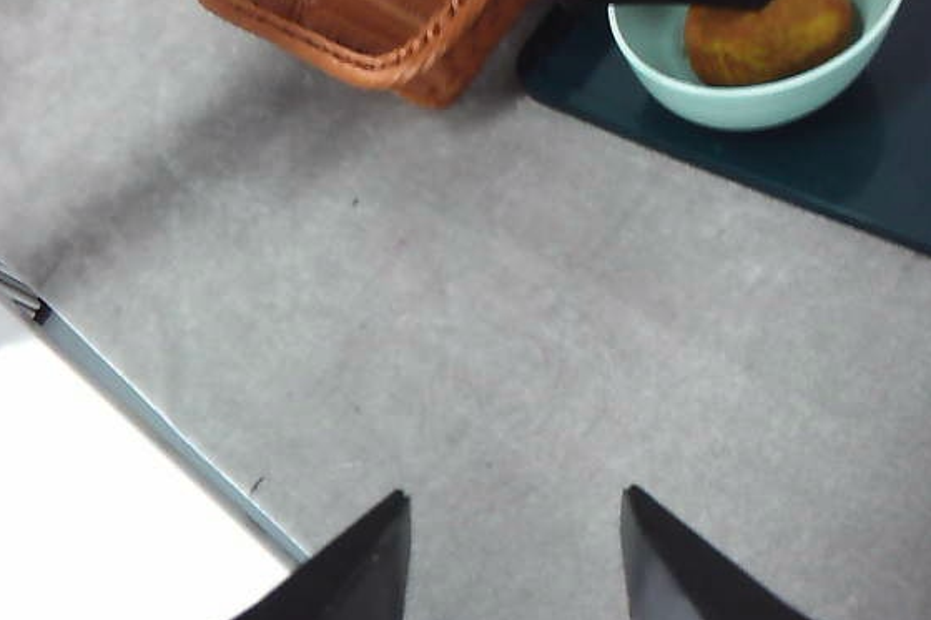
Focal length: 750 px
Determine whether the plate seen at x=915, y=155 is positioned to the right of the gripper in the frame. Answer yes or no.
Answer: yes
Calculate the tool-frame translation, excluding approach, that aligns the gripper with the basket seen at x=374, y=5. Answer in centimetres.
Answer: To center the basket seen at x=374, y=5 on the tool axis, the gripper moves 8.3 centimetres to the left and 9.2 centimetres up.
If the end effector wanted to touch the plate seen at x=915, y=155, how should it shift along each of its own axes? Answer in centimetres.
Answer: In the end effector's frame, the offset from the fingertips to the plate seen at x=915, y=155 is 17.1 centimetres to the right, 2.7 centimetres up and 22.2 centimetres forward.
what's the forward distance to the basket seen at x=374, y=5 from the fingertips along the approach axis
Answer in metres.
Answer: Approx. 0.393 metres.
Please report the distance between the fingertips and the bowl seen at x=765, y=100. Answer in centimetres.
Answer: roughly 23.7 centimetres
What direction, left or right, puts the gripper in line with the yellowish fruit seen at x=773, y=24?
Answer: Right for the yellowish fruit seen at x=773, y=24.
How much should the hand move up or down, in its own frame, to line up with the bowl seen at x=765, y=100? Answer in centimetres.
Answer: The gripper's vertical error to the bowl seen at x=765, y=100, expressed in its own frame, is 5.0 centimetres up.
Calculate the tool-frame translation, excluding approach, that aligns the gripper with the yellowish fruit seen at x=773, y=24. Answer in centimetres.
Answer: Go 11.0 centimetres to the right and 7.9 centimetres up.
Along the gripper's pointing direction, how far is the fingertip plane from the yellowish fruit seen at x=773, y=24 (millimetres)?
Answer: Still 239 millimetres.
